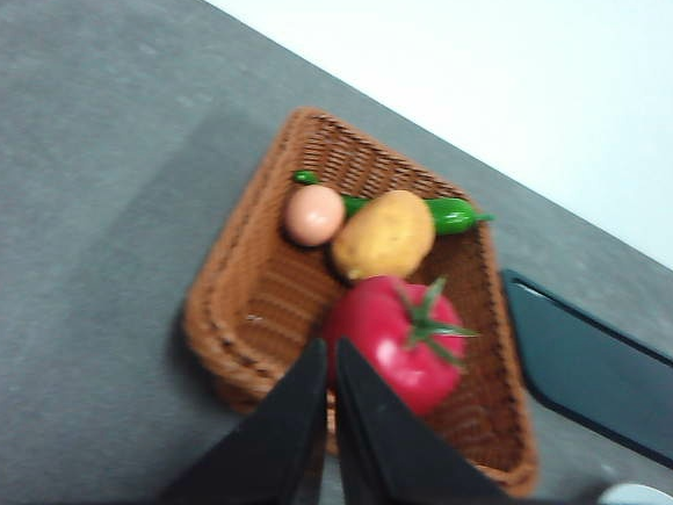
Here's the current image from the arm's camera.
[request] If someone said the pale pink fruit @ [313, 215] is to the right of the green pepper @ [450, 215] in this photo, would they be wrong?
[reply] yes
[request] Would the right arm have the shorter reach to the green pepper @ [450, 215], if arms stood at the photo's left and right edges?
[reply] yes
